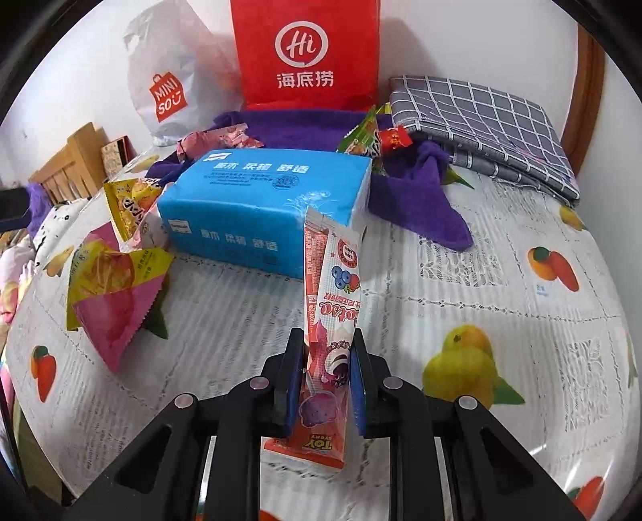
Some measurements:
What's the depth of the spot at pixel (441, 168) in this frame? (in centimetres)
~22.6 centimetres.

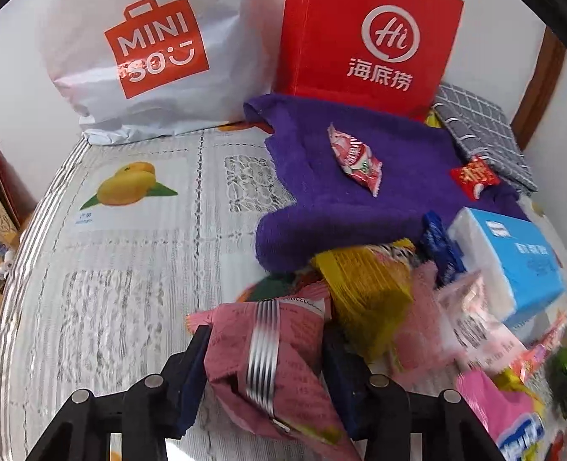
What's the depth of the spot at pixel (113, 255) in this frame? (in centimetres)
~15.1 centimetres.

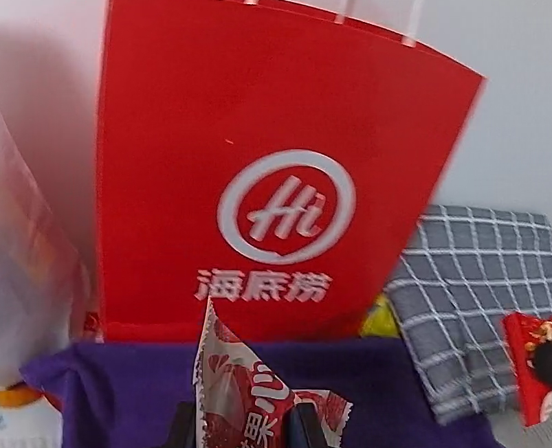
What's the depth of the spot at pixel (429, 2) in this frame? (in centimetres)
~31.7 centimetres.

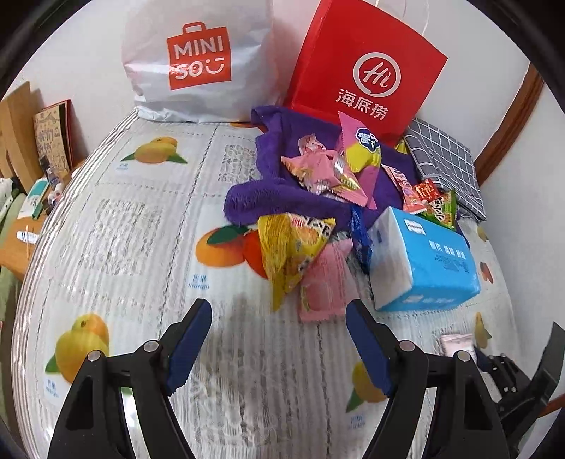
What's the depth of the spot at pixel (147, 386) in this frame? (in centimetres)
~4.9 centimetres.

